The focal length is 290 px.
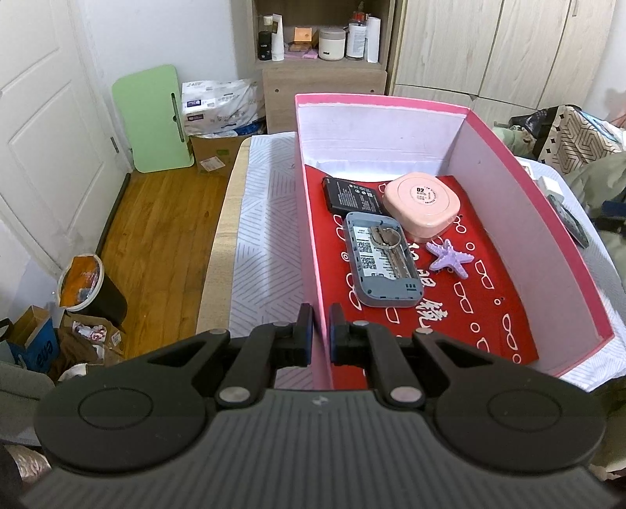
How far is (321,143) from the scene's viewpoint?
0.32 m

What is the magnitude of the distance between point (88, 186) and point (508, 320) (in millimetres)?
1524

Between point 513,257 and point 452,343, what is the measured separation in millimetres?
229

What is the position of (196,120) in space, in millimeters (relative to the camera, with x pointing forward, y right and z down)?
(1097, -521, -522)

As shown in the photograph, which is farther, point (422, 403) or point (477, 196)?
point (477, 196)

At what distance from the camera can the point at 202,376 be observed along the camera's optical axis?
0.218ft

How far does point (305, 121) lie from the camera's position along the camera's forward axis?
0.960 ft

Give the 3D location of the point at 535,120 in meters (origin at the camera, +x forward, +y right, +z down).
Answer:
(0.956, 0.976, -0.546)

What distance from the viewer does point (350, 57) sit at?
0.96 metres

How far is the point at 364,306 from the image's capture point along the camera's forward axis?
22.8cm

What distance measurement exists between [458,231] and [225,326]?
25.5 cm

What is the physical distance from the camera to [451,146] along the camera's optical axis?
332mm

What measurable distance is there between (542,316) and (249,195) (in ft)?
1.09

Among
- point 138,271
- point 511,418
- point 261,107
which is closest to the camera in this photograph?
point 511,418

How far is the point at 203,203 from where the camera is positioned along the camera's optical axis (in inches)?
51.12

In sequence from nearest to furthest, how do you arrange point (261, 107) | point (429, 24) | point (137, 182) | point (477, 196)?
1. point (477, 196)
2. point (429, 24)
3. point (261, 107)
4. point (137, 182)

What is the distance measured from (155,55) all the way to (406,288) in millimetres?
1493

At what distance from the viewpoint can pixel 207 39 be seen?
1029 millimetres

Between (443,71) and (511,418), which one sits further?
(443,71)

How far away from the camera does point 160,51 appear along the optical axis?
1018 millimetres

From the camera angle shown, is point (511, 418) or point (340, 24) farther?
point (340, 24)

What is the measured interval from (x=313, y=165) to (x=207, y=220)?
1025mm

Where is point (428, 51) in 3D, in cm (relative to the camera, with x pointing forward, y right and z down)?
(83.3, 39.4, -68.5)
